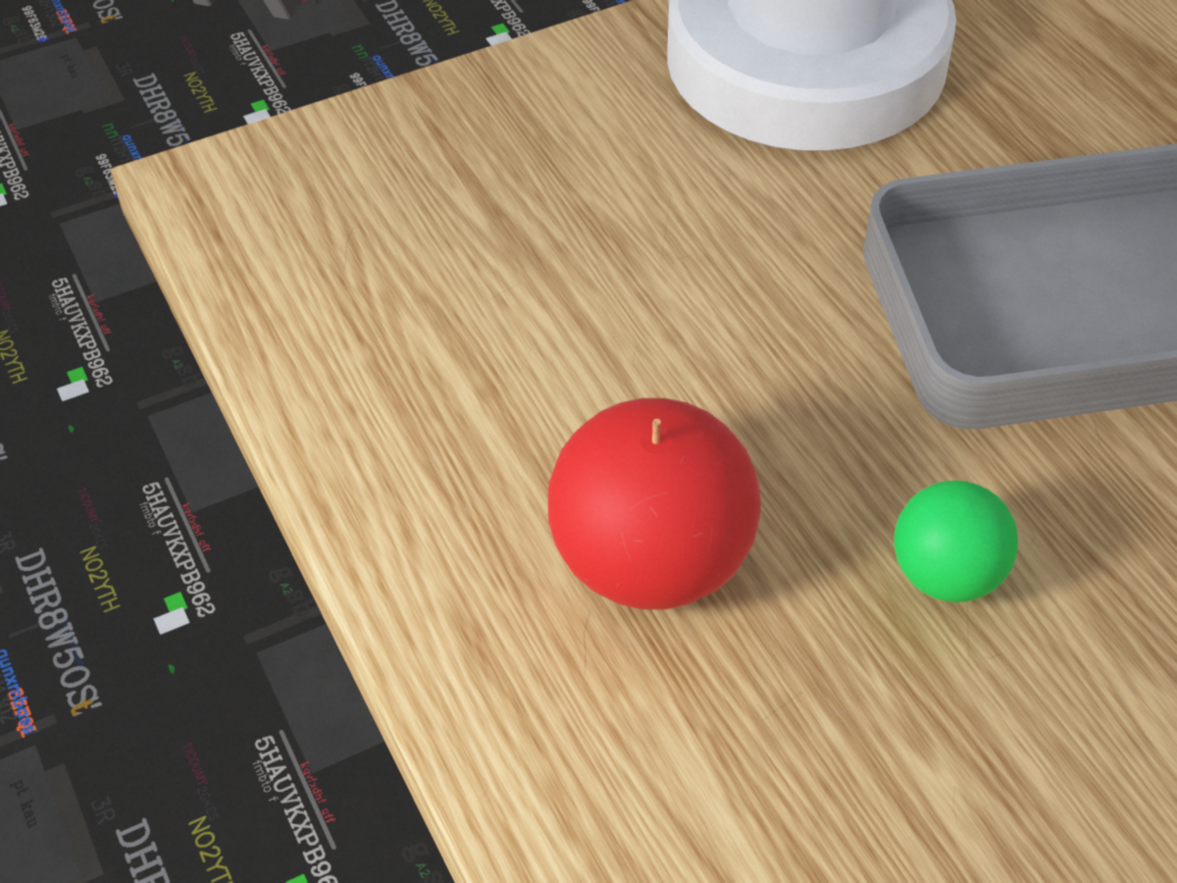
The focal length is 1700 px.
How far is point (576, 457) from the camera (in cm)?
57.7
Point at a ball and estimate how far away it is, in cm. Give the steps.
Pixel: (955, 541)
Edge pixels: (901, 568), (1011, 513)
Size in pixels = sqrt((1011 - 901)^2 + (568 - 513)^2) = 123 px
True size ≈ 4.2 cm
Distance from the camera = focal length * true size / size in pixels = 1700 * 4.2 / 123 = 58.0 cm
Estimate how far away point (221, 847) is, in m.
1.526
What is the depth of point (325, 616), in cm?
63.5
